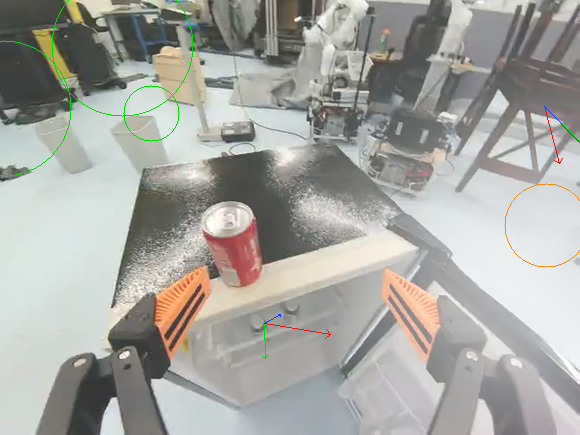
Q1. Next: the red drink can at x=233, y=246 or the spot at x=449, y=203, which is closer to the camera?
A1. the red drink can at x=233, y=246

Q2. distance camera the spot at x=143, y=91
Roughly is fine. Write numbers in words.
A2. three thousand five hundred twenty-one millimetres

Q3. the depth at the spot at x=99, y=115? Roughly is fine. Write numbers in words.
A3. two thousand seven hundred ninety-seven millimetres

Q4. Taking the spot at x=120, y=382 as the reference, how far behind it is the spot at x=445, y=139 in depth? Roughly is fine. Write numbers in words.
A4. one thousand five hundred sixteen millimetres

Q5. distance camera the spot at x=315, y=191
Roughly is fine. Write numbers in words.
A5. four hundred forty millimetres

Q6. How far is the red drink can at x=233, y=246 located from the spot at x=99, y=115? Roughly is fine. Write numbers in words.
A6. three thousand nine hundred thirty-eight millimetres

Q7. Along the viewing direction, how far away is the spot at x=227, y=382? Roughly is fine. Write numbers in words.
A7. five hundred eighty-four millimetres

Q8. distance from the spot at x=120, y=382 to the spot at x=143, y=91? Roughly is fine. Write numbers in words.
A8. four thousand eight hundred thirty millimetres

